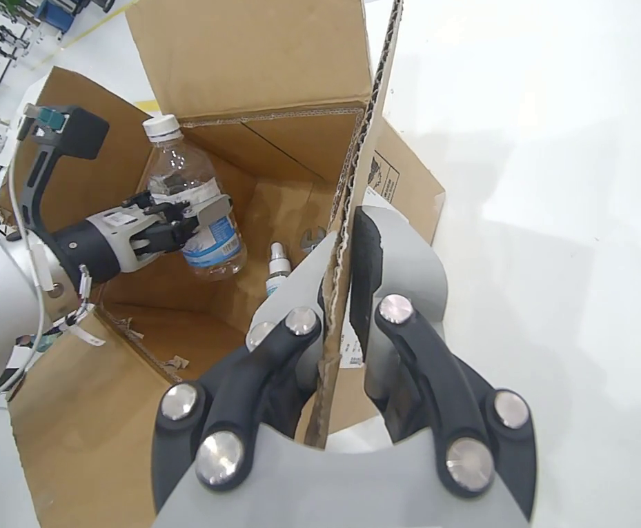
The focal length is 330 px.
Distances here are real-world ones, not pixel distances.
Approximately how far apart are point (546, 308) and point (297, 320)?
0.835 ft

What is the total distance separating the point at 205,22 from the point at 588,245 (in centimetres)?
33.8

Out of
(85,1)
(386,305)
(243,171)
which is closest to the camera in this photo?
(386,305)

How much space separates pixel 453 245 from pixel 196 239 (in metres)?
0.256

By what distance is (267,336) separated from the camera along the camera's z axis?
8.7cm

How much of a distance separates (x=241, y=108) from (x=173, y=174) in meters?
0.109

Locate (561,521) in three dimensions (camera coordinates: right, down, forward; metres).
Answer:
(0.176, 0.192, 0.226)

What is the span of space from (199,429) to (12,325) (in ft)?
0.801

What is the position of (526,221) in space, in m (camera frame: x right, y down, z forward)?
(0.183, -0.037, 0.273)

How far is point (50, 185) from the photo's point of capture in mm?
311

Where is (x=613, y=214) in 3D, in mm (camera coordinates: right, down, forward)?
(236, -38, 232)

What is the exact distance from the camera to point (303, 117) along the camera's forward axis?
227 millimetres

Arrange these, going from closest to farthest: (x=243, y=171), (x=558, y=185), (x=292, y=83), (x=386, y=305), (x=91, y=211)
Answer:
(x=386, y=305), (x=292, y=83), (x=558, y=185), (x=91, y=211), (x=243, y=171)

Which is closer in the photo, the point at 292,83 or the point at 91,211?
the point at 292,83

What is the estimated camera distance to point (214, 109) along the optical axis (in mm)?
279

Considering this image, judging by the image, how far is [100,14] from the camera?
13.041ft

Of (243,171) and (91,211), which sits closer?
(91,211)

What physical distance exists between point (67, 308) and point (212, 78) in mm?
211

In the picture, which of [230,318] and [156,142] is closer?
[156,142]

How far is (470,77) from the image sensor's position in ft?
1.072

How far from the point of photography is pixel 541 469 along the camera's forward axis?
240 mm

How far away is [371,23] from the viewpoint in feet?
1.437

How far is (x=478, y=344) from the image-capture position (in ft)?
0.933
